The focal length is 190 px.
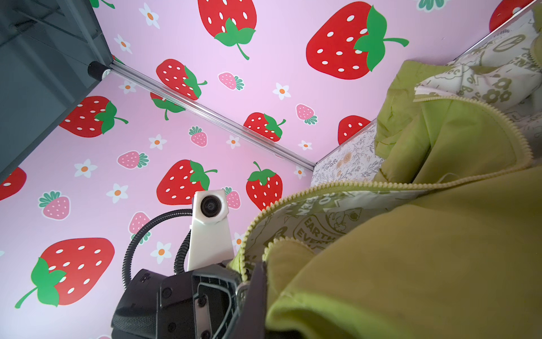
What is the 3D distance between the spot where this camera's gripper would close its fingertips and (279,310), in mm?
31

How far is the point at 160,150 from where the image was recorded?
2.449 ft

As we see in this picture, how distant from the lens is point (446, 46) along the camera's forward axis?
39.7 centimetres

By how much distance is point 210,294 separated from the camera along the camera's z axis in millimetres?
147

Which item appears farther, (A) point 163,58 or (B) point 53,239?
(A) point 163,58

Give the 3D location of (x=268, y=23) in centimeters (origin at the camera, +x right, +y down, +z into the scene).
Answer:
(0.2, -34.0, 48.6)

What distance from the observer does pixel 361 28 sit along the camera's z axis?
42.6 centimetres

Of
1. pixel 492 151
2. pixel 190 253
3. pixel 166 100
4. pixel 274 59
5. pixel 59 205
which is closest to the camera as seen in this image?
pixel 190 253

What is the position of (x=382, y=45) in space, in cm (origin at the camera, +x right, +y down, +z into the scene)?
(26.4, -25.9, 43.7)

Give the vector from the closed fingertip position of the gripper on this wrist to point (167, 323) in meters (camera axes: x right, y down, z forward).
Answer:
(-0.075, 0.061, 0.050)

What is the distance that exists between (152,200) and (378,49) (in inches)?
31.67

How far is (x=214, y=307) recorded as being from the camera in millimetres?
136

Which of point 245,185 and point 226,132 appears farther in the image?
point 226,132

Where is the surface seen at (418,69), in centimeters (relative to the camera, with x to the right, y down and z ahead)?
(32.8, -19.6, 41.3)

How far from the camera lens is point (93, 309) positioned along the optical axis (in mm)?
541

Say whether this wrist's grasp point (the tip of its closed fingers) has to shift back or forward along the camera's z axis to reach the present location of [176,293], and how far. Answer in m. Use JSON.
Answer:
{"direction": "forward", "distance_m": 0.059}

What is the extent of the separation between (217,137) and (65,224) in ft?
1.813

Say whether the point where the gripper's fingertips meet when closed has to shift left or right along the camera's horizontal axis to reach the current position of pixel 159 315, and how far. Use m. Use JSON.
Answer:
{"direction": "left", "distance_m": 0.082}

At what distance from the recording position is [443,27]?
1.230 ft

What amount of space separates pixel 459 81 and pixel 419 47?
22.3cm

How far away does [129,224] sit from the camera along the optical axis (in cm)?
63.5

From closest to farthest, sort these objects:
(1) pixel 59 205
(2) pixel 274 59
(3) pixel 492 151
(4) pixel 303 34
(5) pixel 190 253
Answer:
(5) pixel 190 253 < (3) pixel 492 151 < (4) pixel 303 34 < (2) pixel 274 59 < (1) pixel 59 205

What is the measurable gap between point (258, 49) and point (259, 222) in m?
0.537

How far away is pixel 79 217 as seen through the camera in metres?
0.600

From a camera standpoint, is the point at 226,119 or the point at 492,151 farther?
the point at 226,119

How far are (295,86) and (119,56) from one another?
726 mm

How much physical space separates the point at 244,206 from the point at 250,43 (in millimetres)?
536
